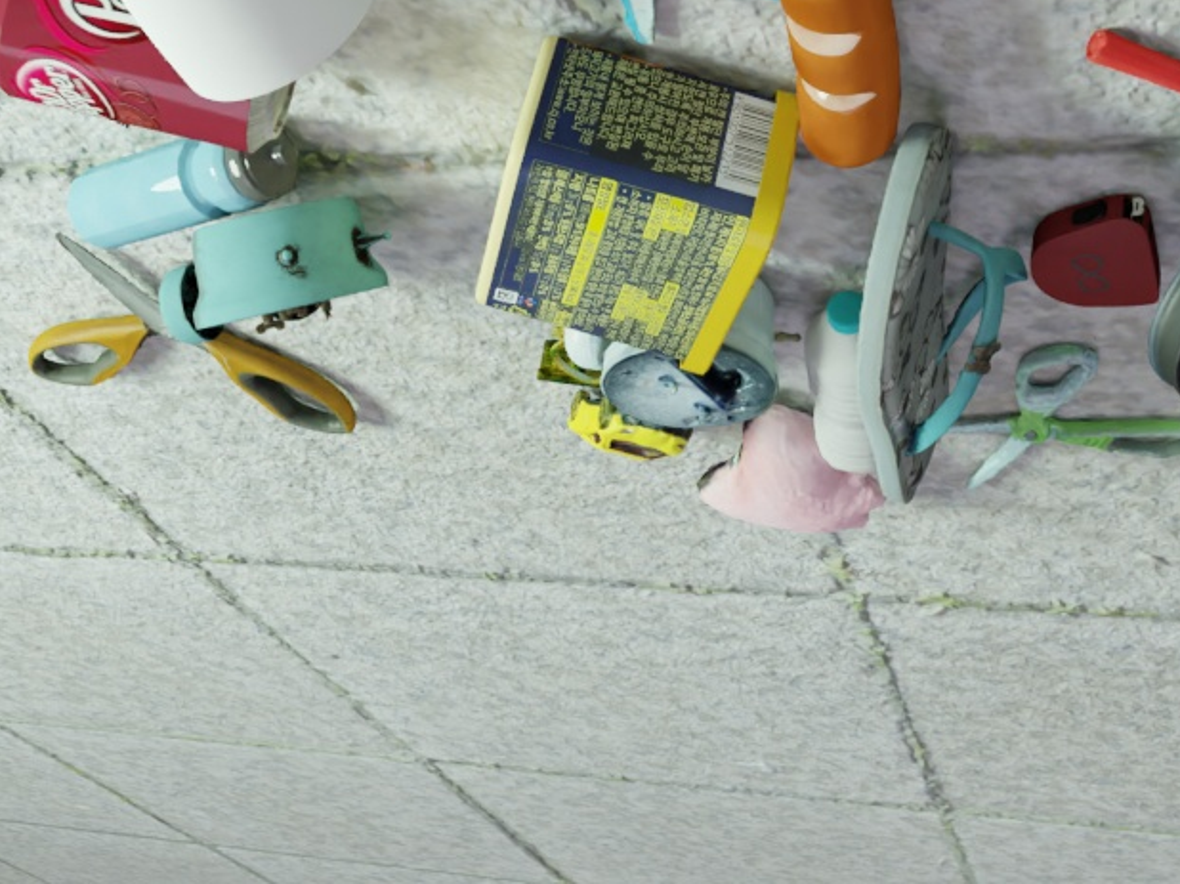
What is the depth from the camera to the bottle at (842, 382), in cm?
84.1
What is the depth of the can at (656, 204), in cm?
71.9
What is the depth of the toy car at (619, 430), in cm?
91.7
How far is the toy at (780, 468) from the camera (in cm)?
94.0
